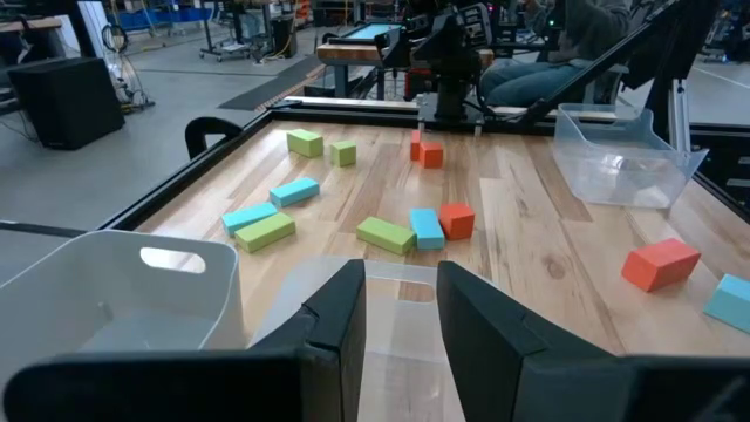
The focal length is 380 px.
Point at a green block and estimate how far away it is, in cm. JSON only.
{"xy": [381, 233], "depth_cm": 41.5}
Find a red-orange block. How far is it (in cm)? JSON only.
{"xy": [660, 264], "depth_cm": 34.8}
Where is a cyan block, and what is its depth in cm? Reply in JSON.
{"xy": [423, 216], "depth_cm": 44.6}
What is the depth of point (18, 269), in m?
1.678
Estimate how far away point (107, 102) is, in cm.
303.2
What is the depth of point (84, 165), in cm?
256.5
